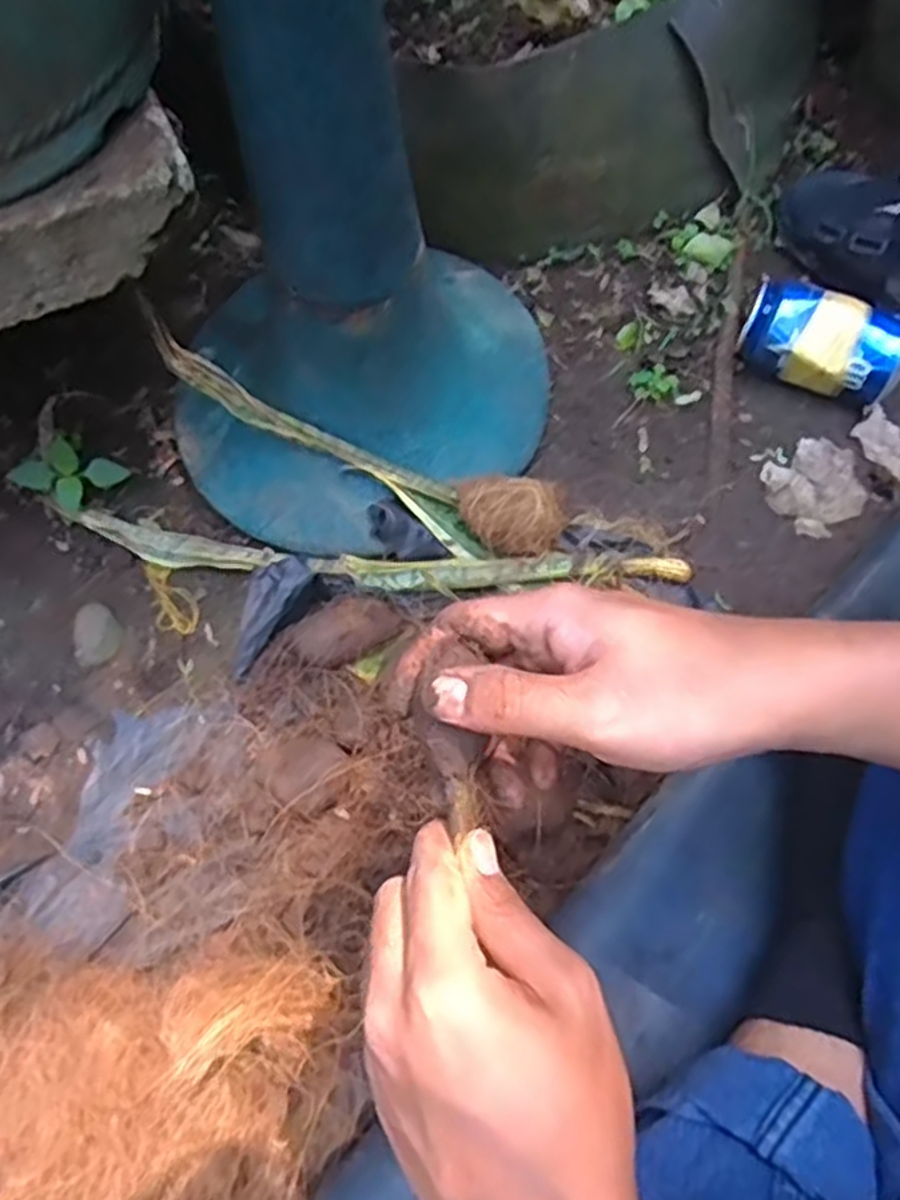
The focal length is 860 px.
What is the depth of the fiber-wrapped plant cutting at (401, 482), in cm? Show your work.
Edge pixels: (142, 310), (692, 578)
Real size: about 42.0 cm
Apparent size = sqrt((692 - 142)^2 + (578 - 310)^2) = 612 px
Depth = focal length * real size / apparent size = 860 * 42.0 / 612 = 59.0 cm
